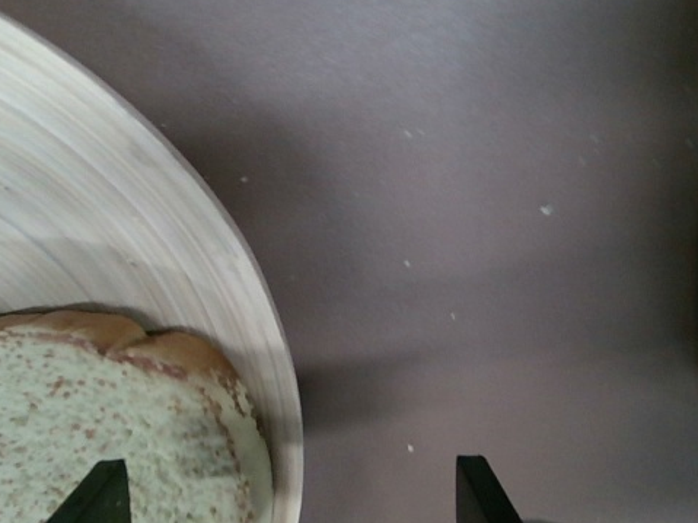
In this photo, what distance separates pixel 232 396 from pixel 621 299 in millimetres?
153

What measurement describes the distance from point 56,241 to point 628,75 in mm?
198

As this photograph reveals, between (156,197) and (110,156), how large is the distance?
1.6 cm

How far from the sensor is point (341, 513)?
0.239 metres

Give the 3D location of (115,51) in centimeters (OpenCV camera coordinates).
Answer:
(-7.6, -6.8, 18.0)

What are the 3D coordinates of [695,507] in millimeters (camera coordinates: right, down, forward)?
(156, 111, 256)

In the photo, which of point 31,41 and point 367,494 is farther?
point 367,494

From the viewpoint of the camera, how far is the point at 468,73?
0.192m

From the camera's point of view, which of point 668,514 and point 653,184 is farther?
point 668,514

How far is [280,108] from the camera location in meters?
0.189

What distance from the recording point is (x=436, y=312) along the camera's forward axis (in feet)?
0.709

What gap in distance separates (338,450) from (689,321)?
15.0 cm

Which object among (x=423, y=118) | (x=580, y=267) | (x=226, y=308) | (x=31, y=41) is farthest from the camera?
(x=580, y=267)

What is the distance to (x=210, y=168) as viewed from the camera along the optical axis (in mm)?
193

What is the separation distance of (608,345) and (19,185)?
0.717 ft

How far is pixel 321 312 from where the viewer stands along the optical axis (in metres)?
0.212

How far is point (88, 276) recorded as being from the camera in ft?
0.582

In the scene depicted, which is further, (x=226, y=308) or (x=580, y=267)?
(x=580, y=267)

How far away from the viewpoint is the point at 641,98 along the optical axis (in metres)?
0.200

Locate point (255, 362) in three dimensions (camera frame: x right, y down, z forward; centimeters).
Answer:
(-2.9, 3.1, 17.2)

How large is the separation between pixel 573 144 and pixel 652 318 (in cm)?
7.9

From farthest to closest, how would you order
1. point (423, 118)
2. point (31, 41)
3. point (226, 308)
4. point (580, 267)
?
point (580, 267)
point (423, 118)
point (226, 308)
point (31, 41)

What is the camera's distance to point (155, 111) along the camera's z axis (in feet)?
0.612
